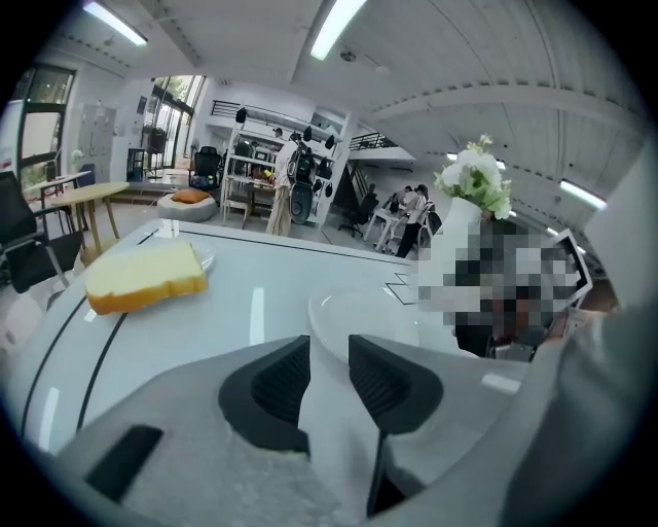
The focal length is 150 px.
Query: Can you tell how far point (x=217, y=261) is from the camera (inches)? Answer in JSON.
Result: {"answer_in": 8.1}
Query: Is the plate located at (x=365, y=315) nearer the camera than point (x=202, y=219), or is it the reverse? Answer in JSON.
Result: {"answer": "plate located at (x=365, y=315)"}
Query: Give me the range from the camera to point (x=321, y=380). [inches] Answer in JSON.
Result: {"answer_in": 4.6}
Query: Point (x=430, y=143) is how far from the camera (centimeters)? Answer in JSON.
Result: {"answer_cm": 288.5}
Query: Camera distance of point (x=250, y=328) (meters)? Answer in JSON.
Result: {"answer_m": 0.140}
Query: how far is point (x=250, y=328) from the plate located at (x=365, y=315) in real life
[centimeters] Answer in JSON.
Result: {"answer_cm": 14.8}
